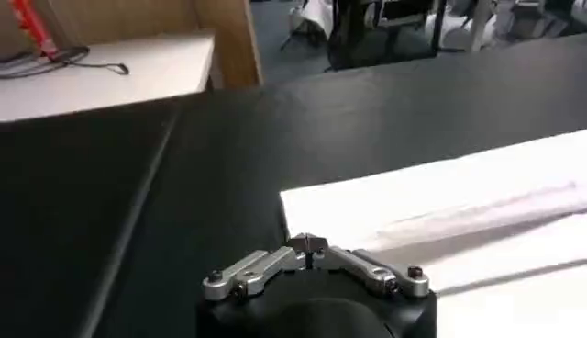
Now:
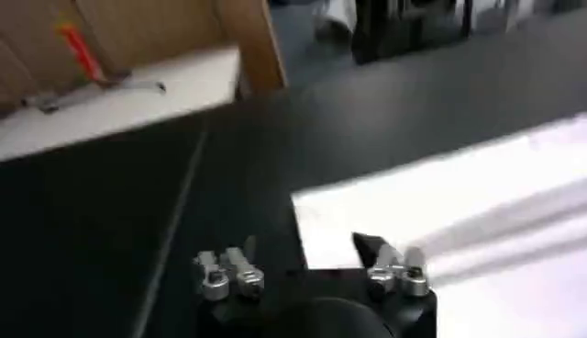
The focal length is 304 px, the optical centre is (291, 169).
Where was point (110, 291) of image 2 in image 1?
[42, 303]
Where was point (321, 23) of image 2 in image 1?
[297, 22]
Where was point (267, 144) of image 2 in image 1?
[240, 141]
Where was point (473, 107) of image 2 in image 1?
[453, 121]
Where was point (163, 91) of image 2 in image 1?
[126, 73]
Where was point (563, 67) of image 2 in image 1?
[534, 90]
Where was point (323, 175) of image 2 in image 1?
[300, 180]
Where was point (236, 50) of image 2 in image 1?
[210, 40]
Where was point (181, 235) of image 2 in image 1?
[136, 238]
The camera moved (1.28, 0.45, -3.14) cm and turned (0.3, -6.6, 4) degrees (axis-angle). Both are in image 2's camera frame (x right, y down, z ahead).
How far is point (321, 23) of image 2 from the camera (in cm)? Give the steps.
Same point in image 1: (297, 22)
Lens distortion: small
With the camera's turn undone = (297, 22) rotated by (-0.3, 6.6, -4) degrees = (322, 22)
Shift in x = 322 - 321 = 1 px, too small to triangulate
Depth: about 376.6 cm
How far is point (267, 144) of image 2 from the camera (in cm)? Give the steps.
Same point in image 1: (240, 141)
Lens distortion: small
With the camera's turn undone = (240, 141) rotated by (-0.3, 6.6, -4) degrees = (274, 145)
Shift in x = 274 - 267 = 7 px, too small to triangulate
Depth: about 50.5 cm
